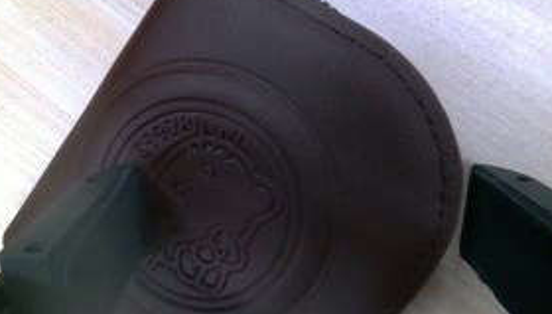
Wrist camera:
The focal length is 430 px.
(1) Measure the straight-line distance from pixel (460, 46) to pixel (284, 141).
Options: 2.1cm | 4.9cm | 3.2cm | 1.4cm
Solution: 4.9cm
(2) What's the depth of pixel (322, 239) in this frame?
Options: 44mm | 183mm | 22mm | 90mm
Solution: 90mm
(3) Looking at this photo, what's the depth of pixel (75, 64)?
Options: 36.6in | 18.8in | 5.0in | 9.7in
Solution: 5.0in
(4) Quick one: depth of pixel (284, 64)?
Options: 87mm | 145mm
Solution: 87mm
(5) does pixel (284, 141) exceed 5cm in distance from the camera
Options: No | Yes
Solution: Yes
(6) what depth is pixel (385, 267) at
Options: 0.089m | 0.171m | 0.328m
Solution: 0.089m
